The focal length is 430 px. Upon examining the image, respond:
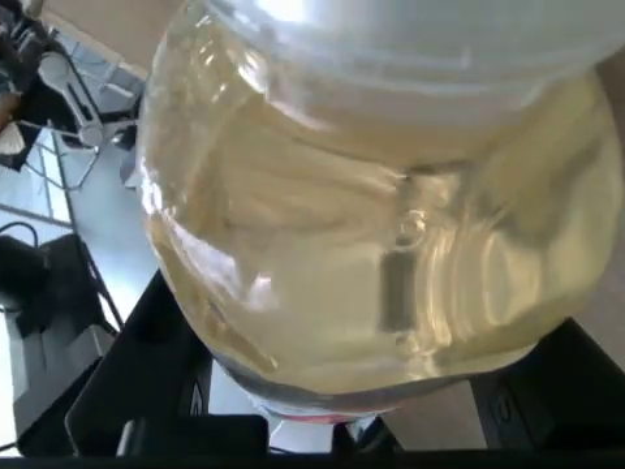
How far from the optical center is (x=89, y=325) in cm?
48.6

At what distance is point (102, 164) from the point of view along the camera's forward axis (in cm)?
261.8

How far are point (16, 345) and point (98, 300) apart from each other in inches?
4.54

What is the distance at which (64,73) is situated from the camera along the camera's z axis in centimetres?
161.2

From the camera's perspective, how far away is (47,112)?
236.2 centimetres

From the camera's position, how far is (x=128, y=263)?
2034mm

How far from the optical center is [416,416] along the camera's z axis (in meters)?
0.340

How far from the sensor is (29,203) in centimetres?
262.9

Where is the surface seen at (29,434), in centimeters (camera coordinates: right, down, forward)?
(-30.1, 21.3, 43.3)

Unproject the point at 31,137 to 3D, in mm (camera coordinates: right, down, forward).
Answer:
(-1681, -582, 2444)

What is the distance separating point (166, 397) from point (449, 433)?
306 millimetres

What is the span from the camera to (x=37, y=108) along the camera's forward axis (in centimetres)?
235.1

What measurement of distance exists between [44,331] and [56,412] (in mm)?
106

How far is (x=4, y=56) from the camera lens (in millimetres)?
1314

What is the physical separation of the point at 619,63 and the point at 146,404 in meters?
0.400

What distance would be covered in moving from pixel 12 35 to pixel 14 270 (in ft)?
4.295

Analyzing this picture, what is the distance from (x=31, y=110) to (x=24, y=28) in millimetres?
1072

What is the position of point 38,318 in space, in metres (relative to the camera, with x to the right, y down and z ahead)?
(-0.344, 0.106, 0.513)
